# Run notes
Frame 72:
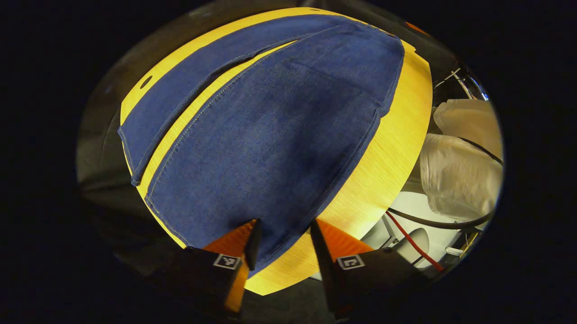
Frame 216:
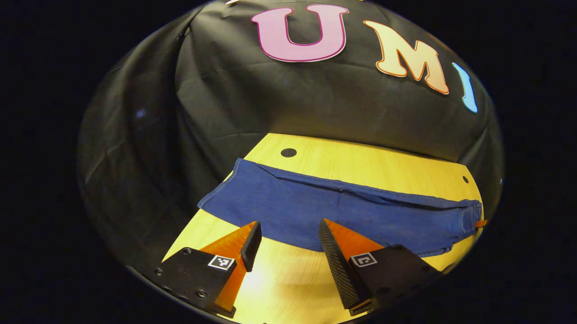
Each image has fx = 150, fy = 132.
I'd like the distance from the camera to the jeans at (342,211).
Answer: 0.284 m
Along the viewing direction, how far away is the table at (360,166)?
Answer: 0.418 m
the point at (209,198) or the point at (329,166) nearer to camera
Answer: The point at (209,198)
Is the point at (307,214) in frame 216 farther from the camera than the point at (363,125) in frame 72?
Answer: Yes
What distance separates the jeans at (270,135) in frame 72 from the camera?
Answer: 0.135 m
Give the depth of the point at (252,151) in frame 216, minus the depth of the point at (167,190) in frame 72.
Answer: 0.401 m
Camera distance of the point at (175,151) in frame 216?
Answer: 0.539 m
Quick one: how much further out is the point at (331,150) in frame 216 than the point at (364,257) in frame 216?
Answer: 0.437 m
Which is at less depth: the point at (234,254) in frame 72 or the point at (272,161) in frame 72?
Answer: The point at (234,254) in frame 72
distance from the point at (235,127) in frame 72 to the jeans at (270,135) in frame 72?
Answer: 0.039 m
